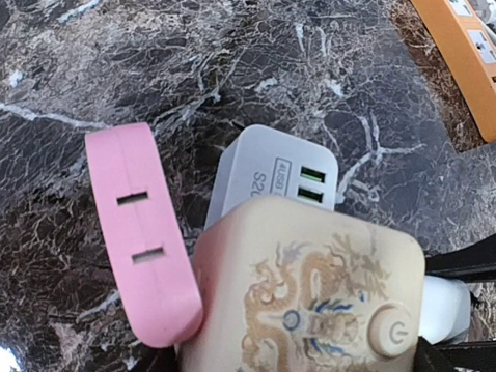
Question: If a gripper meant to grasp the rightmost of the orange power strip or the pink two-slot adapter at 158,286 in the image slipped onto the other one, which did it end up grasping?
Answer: the pink two-slot adapter

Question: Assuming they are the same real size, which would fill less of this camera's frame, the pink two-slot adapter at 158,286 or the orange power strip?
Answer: the orange power strip

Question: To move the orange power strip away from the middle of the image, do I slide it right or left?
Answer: right

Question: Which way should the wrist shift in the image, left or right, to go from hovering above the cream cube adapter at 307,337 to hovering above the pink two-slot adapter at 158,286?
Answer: left

